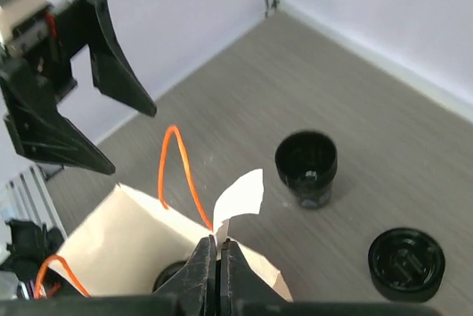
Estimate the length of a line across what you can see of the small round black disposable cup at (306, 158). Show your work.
Actual size: about 12.9 cm
Edge pixels: (306, 130), (306, 208)
Size in the image = 208 - 130 = 78 px
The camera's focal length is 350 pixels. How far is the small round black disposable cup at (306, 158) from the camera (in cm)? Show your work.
Depth = focal length * actual size / size in the image = 350 * 12.9 / 78 = 57.9 cm
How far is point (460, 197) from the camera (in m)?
0.534
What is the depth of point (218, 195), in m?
0.662
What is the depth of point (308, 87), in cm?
71.9
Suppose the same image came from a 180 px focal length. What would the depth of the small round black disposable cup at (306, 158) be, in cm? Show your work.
Depth = focal length * actual size / size in the image = 180 * 12.9 / 78 = 29.8 cm
